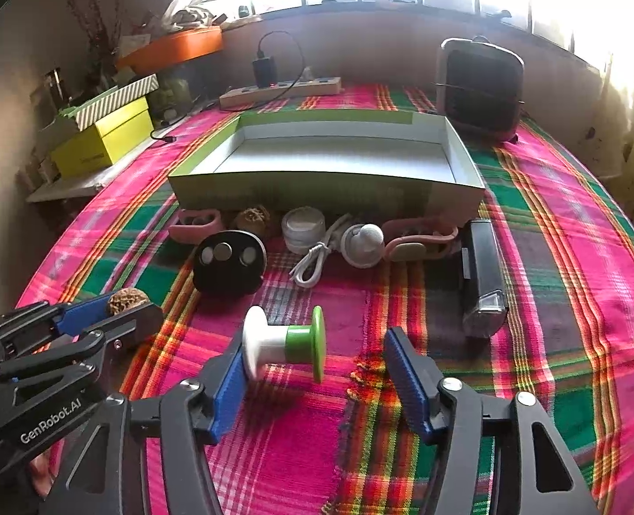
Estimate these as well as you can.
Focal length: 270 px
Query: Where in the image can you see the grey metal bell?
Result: not found
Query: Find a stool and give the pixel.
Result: can't see any stool
Query: Locate the white jar and estimate the distance from the camera (cm).
Result: [304, 229], 16 cm
Query: How far back from the lens is the black round case? No need to be exact.
Result: 15 cm
